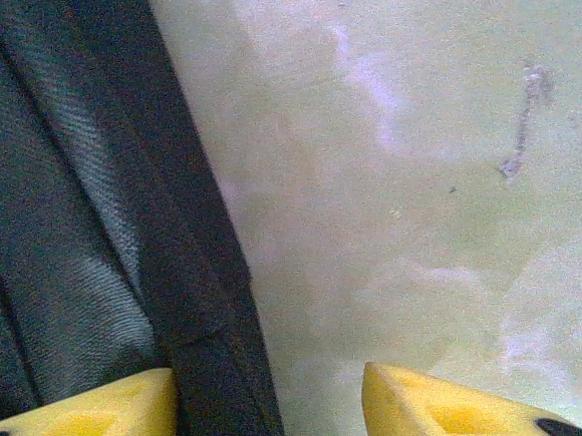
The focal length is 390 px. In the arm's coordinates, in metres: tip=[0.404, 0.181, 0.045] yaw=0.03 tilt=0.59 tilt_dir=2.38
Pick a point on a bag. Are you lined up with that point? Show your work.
Bag: at (191, 292)
Spot straight below the gripper: (271, 384)
Error right in the image ≈ -0.013 m
Error up in the image ≈ 0.023 m
Image right, in the arm's axes = (cos(yaw), sin(yaw)) = (cos(0.03), sin(0.03)) = (1.000, 0.030)
Image up, in the arm's axes = (-sin(yaw), cos(yaw)) = (-0.030, 1.000)
Move = error right × image right + error up × image up = -0.013 × (1.000, 0.030) + 0.023 × (-0.030, 1.000) = (-0.014, 0.023) m
Goal = tip + move = (0.404, 0.181) + (-0.014, 0.023) = (0.390, 0.204) m
Length of the move = √((-0.014)² + 0.023²) = 0.027 m
Lined up (within 0.02 m)? 0.027 ≥ 0.02, so no
